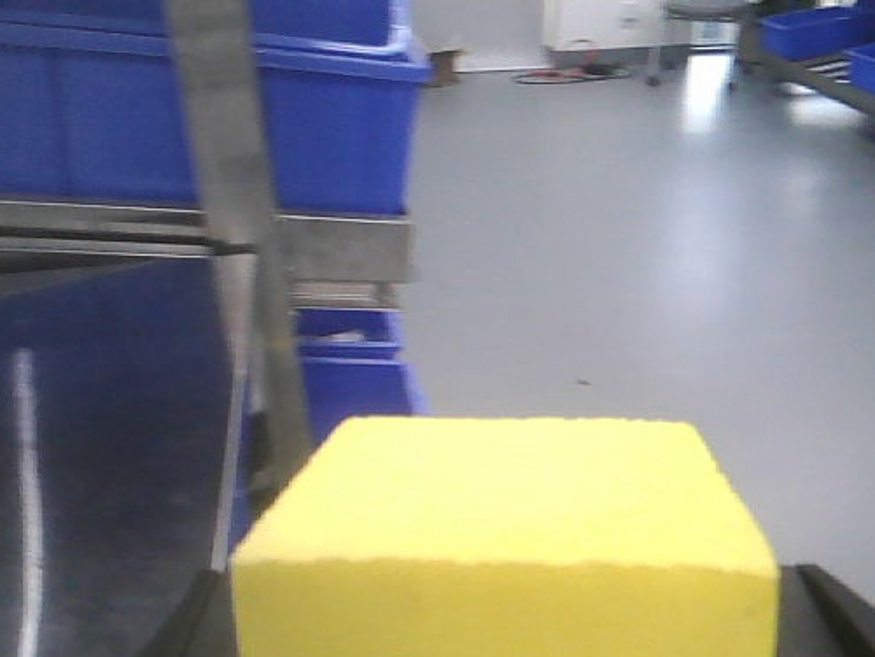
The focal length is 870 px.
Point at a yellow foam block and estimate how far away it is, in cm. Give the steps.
Position in the image: (504, 605)
Endpoints: (237, 628), (776, 628)
Size in pixels = 776 - 237 = 539 px
Physical size: about 5.2 cm
Depth = focal length * physical size / size in pixels = 870 * 5.2 / 539 = 8.4 cm
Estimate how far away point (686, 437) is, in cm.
10.7
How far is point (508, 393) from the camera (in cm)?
196.5
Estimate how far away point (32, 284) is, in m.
0.753
